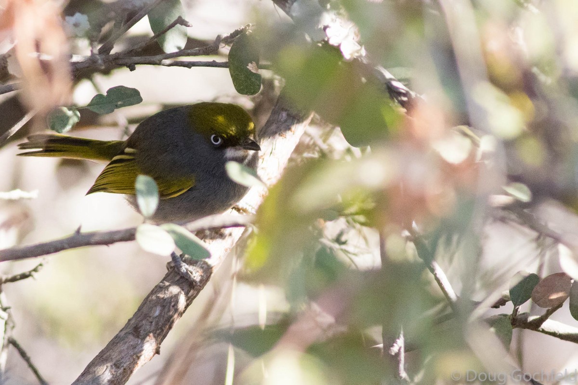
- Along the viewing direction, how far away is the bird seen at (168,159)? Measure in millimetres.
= 359
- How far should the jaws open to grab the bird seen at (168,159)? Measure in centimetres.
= 5.6
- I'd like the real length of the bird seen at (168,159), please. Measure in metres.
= 0.118
